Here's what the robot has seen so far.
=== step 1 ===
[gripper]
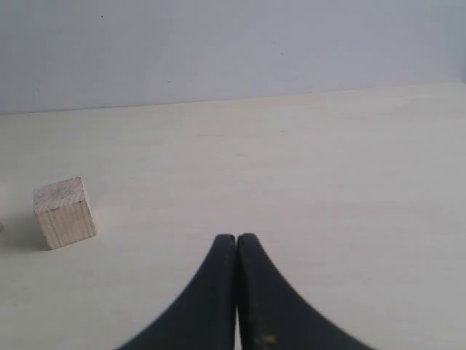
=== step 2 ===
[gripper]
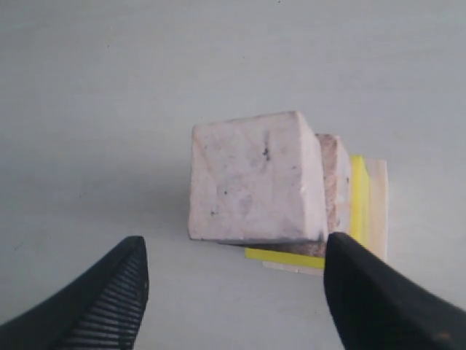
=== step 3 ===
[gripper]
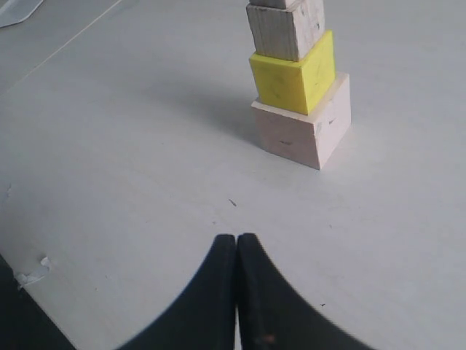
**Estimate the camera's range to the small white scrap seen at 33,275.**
0.441 m

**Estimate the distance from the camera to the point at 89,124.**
0.609 m

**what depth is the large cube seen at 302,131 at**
0.374 m

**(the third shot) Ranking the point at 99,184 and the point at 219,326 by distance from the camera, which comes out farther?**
the point at 99,184

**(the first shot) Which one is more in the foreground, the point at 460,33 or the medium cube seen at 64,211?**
the medium cube seen at 64,211

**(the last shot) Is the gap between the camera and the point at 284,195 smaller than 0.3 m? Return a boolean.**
false

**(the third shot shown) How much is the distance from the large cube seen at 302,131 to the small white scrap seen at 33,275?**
0.365 m

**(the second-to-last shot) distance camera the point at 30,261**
0.467 m

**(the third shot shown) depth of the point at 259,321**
0.070 m

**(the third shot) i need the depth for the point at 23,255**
0.467 m

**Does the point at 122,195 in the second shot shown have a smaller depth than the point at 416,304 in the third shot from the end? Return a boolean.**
false

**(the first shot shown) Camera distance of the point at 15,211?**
0.447 m

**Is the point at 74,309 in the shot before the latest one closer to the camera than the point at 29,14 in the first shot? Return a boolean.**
true

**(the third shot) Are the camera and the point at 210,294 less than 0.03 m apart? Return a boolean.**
false

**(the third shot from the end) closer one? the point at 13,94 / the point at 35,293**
the point at 35,293

